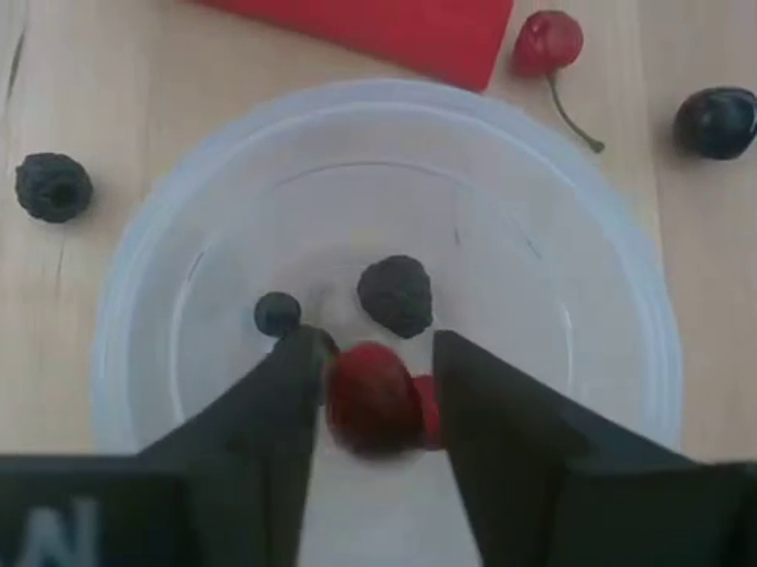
If you flipped this picture across its vertical axis, on which side of the blackberry at 54,186 would the dark cherry at 719,122 be: right or left?
=> left
If the gripper were lined up over the red cherry at 371,399 but meant to reach the blackberry at 54,186, which way should it shift in the image, left or right?
=> left
From the camera's point of view, which way should the gripper move to get away from the dark cherry at 719,122, right or left?
=> left
